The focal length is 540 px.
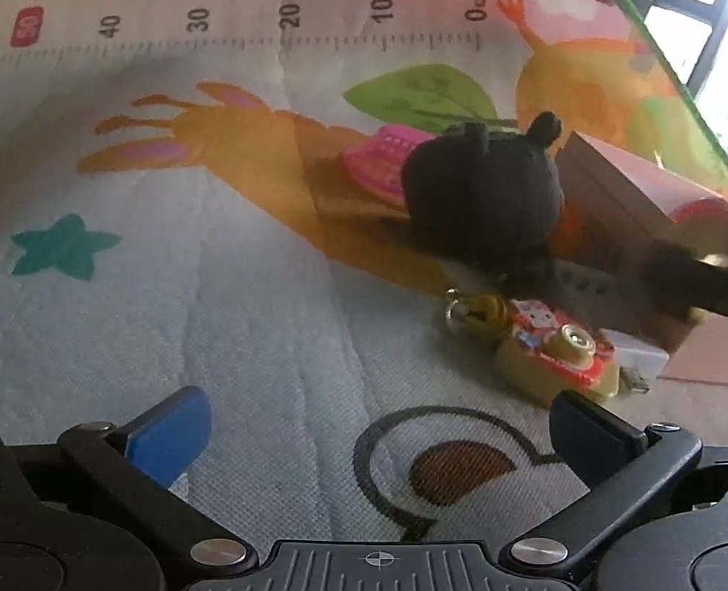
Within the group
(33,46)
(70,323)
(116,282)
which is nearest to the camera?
(70,323)

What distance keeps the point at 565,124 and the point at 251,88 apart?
0.329 m

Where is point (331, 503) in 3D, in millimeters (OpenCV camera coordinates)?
(-9, 59, 146)

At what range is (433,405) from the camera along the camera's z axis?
0.648 feet

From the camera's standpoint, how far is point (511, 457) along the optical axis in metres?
0.187

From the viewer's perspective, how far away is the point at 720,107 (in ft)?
7.653

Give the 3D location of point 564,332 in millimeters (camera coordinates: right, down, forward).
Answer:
(83, 16, 216)

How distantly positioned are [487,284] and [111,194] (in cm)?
19.2

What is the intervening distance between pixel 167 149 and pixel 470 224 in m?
0.163

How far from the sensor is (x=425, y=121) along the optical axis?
492mm

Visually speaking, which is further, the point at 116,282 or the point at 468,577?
the point at 116,282

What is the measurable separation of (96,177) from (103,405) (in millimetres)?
135

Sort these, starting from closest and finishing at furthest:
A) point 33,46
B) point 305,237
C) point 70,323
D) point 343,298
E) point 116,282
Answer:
point 70,323 < point 116,282 < point 343,298 < point 305,237 < point 33,46

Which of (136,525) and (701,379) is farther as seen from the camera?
(701,379)

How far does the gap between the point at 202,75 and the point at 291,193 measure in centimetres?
18.8

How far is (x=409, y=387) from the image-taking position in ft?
0.660

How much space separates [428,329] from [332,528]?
11.2cm

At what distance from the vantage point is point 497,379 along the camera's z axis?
0.725 ft

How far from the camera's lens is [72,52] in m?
0.472

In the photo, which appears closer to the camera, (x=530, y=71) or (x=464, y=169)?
(x=464, y=169)

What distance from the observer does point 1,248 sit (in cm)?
17.7

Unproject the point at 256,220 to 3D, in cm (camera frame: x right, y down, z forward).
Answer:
(-5.0, -3.4, 24.5)

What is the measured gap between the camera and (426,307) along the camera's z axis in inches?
9.73
